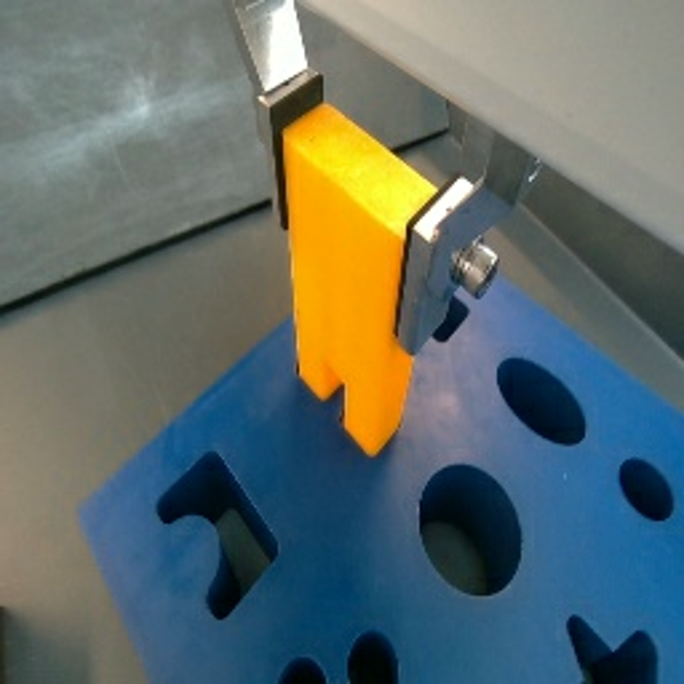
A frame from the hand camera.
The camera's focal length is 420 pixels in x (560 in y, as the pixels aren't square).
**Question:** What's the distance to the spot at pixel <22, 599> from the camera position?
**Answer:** About 20.7 cm from the camera.

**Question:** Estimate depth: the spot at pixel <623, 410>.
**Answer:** That's 20.3 cm.

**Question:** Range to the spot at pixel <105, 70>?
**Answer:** About 31.8 cm.

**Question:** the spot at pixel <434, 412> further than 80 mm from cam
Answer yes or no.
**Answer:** yes

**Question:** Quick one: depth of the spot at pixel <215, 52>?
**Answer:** I'd estimate 34.3 cm.

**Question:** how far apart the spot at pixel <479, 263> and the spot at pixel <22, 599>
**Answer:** 24.5 cm or so.

